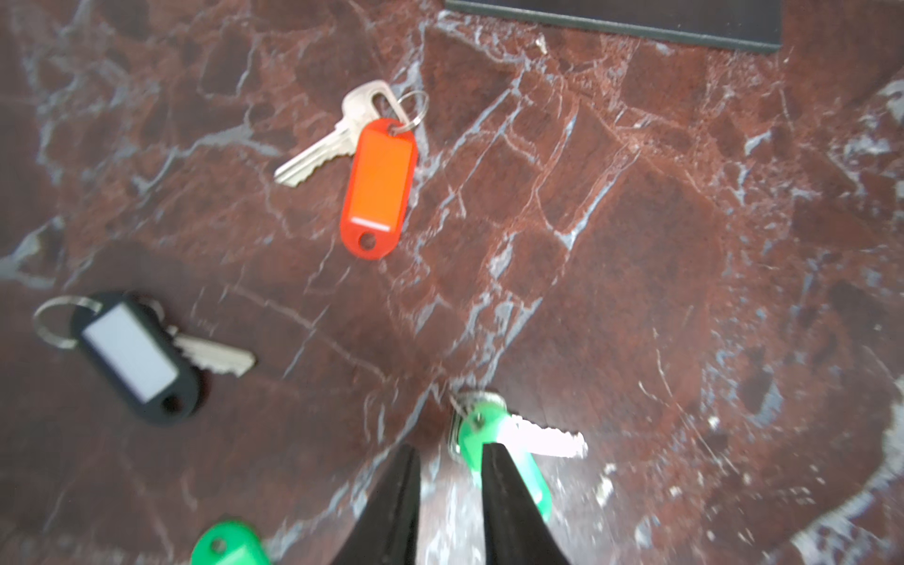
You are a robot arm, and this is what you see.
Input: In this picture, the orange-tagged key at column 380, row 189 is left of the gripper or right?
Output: Hmm, left.
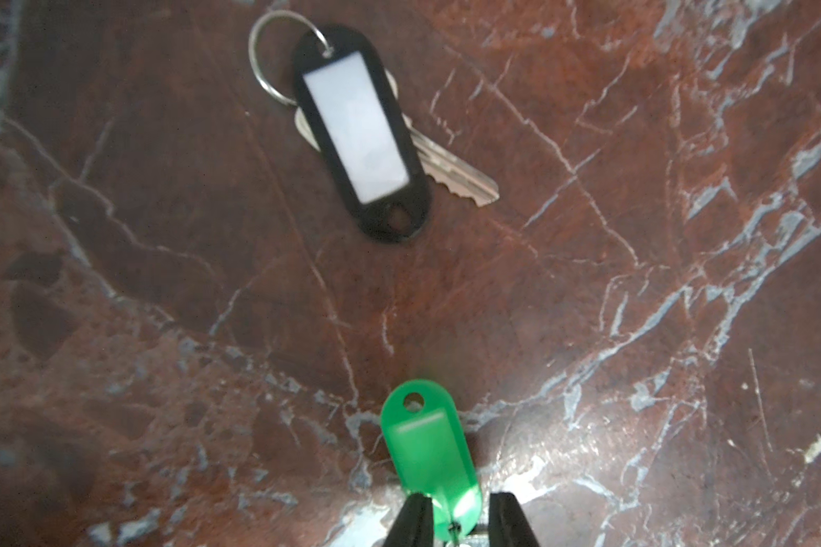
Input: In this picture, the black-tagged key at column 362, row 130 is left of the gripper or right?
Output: Hmm, left.
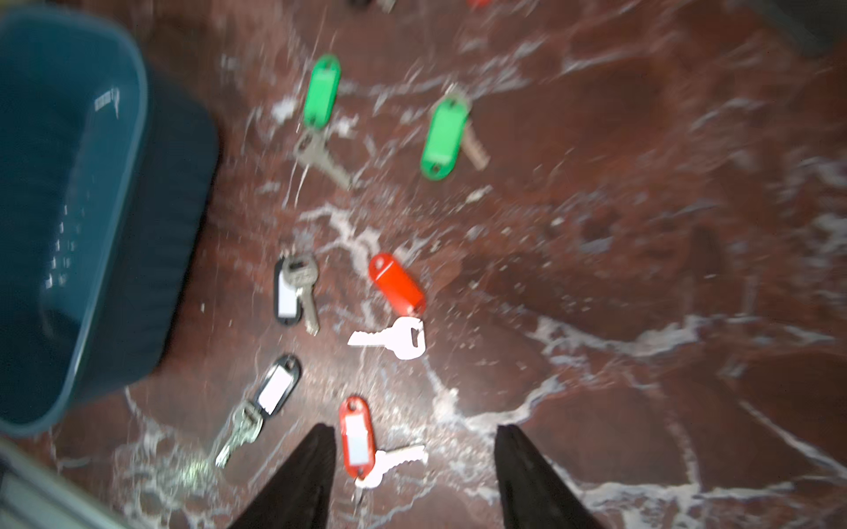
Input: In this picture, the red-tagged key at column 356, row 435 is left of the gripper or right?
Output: Hmm, left.
